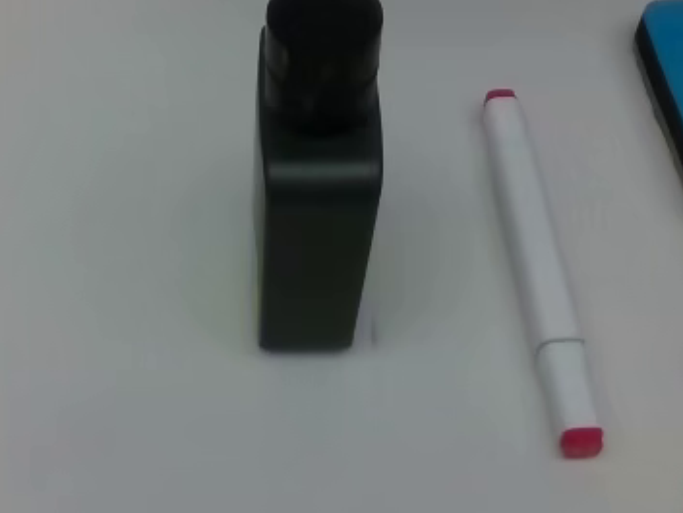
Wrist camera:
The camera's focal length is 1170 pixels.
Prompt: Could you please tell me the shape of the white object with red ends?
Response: It is long, thin and roughly cylindrical.

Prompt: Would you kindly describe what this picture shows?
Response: A black bottle-like container stands on a pale surface beside a white marker with red ends, with part of a blue and black object at the right edge.

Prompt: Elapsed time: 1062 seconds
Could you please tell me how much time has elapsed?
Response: The elapsed time is 1062 seconds.

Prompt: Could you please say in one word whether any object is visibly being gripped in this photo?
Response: No

Prompt: Is it the spot @ (318, 186) or the marker @ (538, 266) that's farther from the camera? Use a full sentence.
Response: Ranking the spot @ (318, 186) and the marker @ (538, 266) by depth, the farther comes out as the marker.

Prompt: Pixel (407, 182): how much farther than pixel (488, 512)? Use a full sentence.
Response: Relative to the camera, pixel (407, 182) is deeper than pixel (488, 512) by 2.8 inches.

Prompt: the depth at pixel (66, 95)? Tell me briefly.
Response: The photo places pixel (66, 95) at a depth of 18.6 inches.

